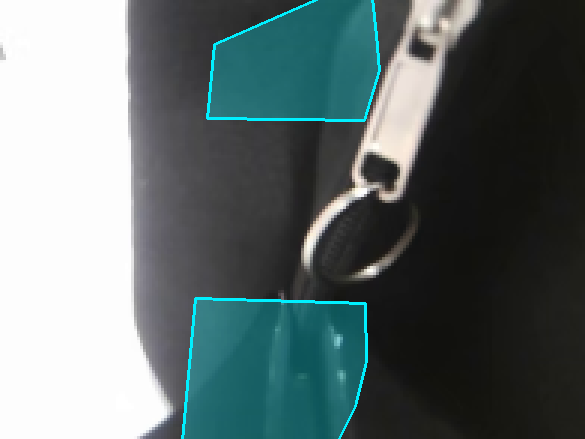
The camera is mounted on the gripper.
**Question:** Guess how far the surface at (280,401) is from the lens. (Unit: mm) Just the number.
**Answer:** 74

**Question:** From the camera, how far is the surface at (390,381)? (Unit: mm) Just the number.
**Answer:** 79

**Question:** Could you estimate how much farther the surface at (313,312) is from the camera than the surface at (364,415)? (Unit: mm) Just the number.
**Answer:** 35

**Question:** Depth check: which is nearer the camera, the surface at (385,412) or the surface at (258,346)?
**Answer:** surface at (385,412)

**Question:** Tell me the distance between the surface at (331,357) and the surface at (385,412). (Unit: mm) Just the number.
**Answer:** 20

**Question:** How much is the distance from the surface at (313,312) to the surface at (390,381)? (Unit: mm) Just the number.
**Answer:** 27

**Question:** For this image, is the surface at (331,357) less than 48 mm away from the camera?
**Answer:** no

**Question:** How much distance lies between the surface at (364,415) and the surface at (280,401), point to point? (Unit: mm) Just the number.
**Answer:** 15

